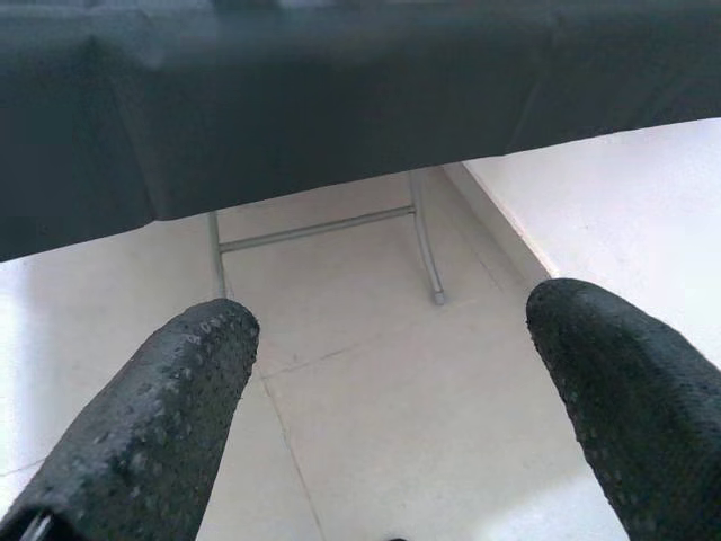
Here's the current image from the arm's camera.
[INFO] front-most of the point at (198, 353), the point at (457, 399): the point at (198, 353)
[INFO] the point at (457, 399) distance from the point at (263, 484): 37 cm
[INFO] est. distance the point at (424, 419) to the point at (472, 458): 10 cm
[INFO] sensor-to-point at (472, 458) distance: 80 cm
